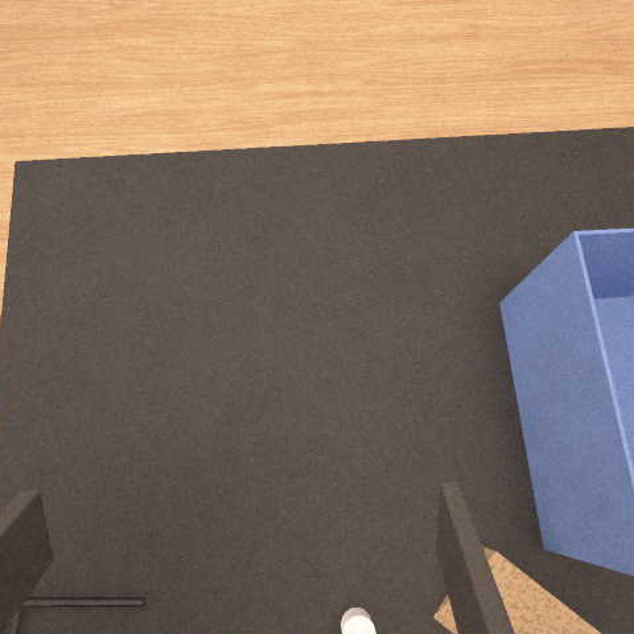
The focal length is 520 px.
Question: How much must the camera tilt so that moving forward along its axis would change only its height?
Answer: About 17°

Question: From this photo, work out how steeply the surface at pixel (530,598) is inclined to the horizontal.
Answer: About 35°

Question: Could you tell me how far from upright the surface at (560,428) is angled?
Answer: About 0°

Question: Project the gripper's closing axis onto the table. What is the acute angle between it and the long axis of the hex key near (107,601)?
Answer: About 2°

